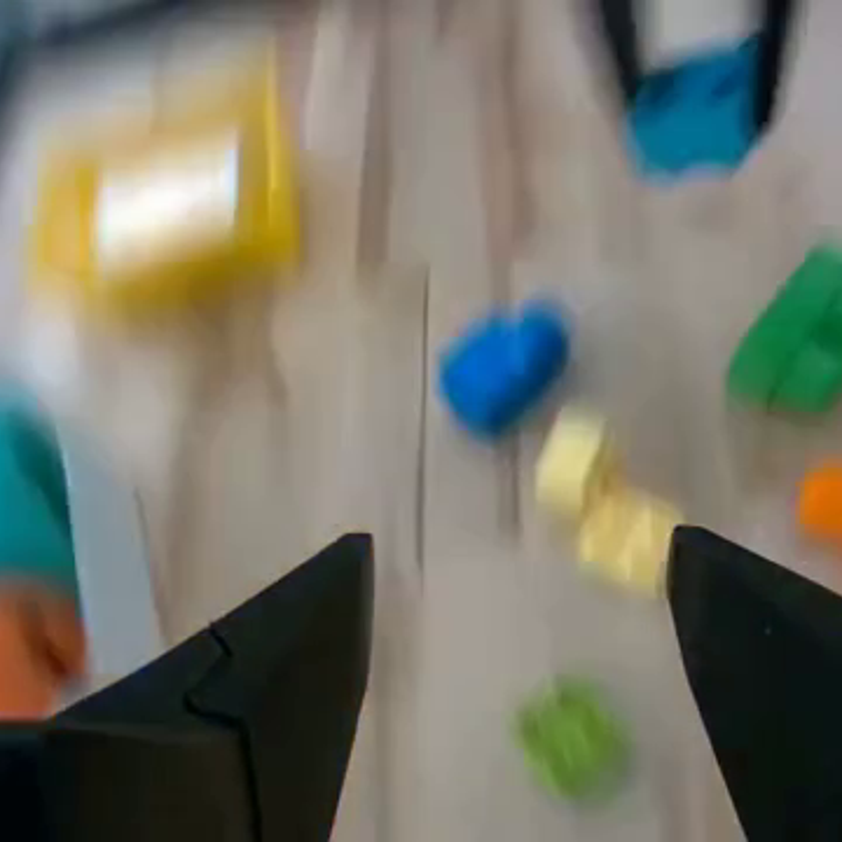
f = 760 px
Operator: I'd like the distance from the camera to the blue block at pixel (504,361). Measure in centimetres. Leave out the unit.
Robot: 31.6
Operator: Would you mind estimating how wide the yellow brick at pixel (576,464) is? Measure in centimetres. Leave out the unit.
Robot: 2.8
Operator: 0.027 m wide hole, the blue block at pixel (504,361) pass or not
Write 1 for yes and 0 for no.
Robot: 0
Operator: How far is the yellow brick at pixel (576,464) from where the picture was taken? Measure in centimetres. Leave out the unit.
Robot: 28.6
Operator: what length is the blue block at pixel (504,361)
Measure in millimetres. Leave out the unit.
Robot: 64
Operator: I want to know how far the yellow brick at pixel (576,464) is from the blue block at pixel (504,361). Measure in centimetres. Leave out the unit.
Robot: 5.7
